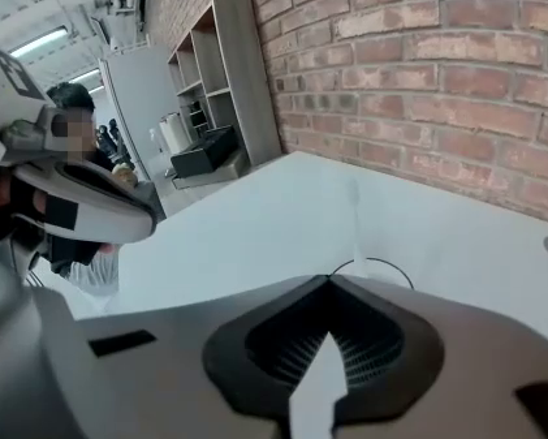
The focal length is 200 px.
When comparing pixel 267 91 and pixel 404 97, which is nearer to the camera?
pixel 404 97

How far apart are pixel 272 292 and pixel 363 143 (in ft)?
1.441

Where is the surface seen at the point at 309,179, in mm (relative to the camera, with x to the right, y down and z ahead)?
(87, -102, 490)

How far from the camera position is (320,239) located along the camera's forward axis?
1.096 ft

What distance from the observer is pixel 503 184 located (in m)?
0.197

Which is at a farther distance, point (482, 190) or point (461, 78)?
point (482, 190)

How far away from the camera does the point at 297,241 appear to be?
0.346m

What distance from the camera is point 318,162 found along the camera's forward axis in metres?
0.547

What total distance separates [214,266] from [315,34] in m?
0.543

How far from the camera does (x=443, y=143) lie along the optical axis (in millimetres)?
259

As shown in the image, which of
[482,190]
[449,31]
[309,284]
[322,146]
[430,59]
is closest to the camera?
[309,284]

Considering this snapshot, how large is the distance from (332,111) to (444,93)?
0.908 feet

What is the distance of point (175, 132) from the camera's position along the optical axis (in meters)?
1.070

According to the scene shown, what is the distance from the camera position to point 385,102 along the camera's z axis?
0.307m

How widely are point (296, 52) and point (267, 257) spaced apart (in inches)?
20.05

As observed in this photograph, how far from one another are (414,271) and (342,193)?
0.225 meters

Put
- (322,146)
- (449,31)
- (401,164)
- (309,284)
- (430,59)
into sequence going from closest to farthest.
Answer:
(309,284) < (449,31) < (430,59) < (401,164) < (322,146)

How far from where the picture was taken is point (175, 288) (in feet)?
1.134

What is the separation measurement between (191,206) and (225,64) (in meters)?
0.412

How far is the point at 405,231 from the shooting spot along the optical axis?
0.922ft

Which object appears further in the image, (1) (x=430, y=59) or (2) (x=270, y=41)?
(2) (x=270, y=41)

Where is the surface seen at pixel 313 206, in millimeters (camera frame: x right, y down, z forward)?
(80, -26, 404)

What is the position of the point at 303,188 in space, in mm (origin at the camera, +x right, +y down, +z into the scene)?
(70, -74, 465)
